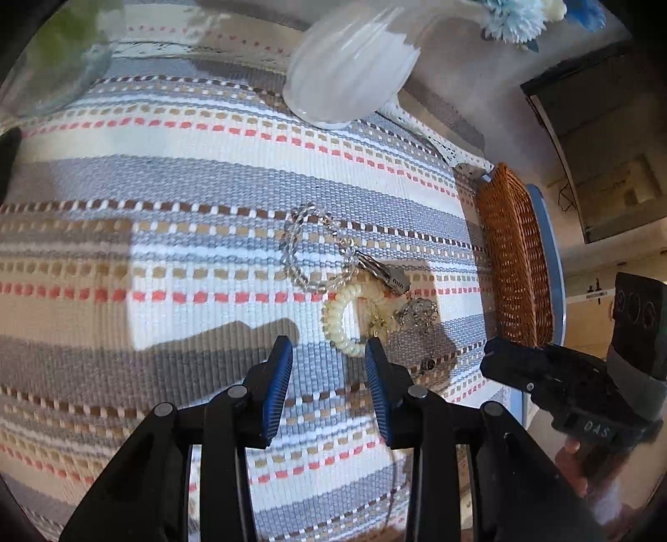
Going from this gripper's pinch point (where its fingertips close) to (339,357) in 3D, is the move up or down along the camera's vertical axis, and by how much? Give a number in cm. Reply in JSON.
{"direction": "down", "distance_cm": 2.2}

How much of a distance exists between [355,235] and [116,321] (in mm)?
181

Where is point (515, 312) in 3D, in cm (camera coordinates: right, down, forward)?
(24.4, 4.6, 27.3)

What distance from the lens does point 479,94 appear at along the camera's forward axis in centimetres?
26.6

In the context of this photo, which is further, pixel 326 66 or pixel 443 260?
pixel 443 260

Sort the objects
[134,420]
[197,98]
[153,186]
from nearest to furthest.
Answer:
[134,420], [153,186], [197,98]

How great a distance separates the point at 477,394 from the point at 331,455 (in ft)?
0.71

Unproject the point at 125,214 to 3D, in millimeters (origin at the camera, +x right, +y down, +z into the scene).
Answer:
(-127, -38, 117)

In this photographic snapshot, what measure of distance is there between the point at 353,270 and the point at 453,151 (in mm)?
274

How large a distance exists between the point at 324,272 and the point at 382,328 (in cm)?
6.6

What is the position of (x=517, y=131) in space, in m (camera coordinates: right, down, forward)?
(0.348, -0.272, 0.325)

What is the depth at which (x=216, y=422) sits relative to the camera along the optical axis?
0.205 ft

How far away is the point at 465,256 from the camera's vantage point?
0.941ft

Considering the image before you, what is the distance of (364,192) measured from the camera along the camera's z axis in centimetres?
21.7

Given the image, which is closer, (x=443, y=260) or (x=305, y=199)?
(x=305, y=199)

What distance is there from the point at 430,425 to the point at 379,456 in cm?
16.1

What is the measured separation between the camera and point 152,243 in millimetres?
125

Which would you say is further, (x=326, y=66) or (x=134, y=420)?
(x=326, y=66)

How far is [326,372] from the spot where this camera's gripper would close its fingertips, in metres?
0.05

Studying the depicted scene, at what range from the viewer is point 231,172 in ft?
0.52

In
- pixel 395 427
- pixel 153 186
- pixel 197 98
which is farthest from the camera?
pixel 197 98

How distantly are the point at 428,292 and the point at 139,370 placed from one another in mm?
243

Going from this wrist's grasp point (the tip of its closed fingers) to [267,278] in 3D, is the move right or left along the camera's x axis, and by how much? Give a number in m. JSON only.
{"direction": "left", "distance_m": 0.040}

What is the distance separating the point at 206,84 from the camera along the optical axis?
0.502ft

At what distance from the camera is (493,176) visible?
0.924ft

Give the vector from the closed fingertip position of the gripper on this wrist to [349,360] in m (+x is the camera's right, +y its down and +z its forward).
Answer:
(0.014, 0.026, 0.050)

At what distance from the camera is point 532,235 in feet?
1.20
